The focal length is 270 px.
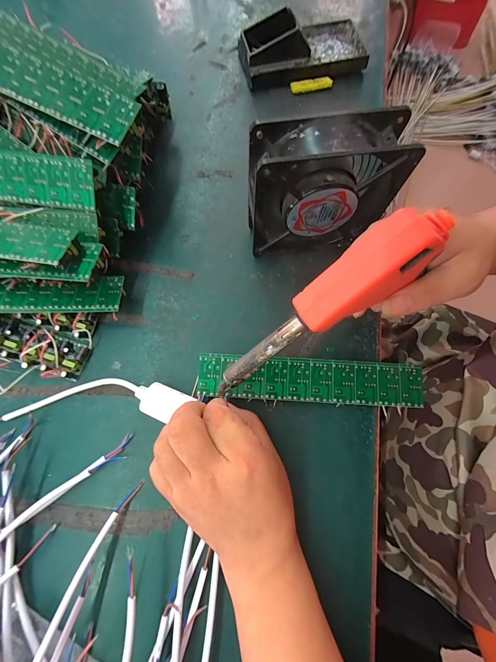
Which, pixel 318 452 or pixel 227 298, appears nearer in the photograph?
pixel 318 452

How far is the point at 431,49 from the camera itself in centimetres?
138.3

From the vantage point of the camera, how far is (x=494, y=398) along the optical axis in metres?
0.25

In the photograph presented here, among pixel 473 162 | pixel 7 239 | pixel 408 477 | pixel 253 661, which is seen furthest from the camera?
pixel 473 162

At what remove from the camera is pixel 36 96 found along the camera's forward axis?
206 mm

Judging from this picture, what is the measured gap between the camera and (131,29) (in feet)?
1.29

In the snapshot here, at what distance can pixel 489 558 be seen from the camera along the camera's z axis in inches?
7.06

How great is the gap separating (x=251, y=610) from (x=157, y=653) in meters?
0.08

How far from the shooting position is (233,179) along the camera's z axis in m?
0.33

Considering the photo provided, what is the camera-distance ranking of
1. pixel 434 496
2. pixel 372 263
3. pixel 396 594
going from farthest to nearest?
pixel 396 594 > pixel 434 496 > pixel 372 263

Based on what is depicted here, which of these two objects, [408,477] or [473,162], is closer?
[408,477]

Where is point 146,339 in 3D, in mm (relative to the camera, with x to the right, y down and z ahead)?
(-103, 8, 272)

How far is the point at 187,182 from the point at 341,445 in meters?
0.33

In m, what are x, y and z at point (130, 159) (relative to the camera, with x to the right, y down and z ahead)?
(-0.114, -0.166, 0.262)

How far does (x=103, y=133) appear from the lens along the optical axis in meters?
0.20

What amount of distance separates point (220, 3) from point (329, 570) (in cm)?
71.5

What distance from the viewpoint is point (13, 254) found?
21.0 centimetres

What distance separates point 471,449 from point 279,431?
6.63 inches

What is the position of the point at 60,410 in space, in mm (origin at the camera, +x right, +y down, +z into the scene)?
(-177, 75, 255)

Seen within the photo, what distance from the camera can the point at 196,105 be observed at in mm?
356

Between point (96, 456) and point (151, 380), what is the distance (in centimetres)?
8.0

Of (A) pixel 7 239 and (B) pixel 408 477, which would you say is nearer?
(A) pixel 7 239

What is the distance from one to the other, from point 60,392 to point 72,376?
0.057 ft
